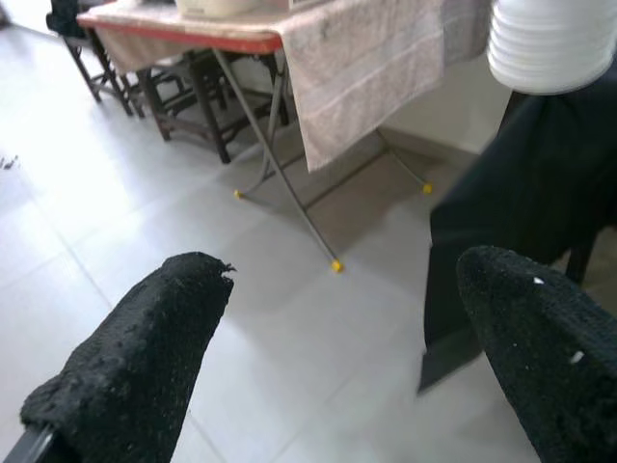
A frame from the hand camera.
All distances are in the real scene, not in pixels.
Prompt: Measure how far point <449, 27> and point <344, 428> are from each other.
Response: 85.9 cm

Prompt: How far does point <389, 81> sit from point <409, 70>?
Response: 4.9 cm

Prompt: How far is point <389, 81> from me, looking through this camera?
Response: 78.2 cm

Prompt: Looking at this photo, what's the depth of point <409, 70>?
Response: 79.1 cm

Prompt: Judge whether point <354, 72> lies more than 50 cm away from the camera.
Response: Yes

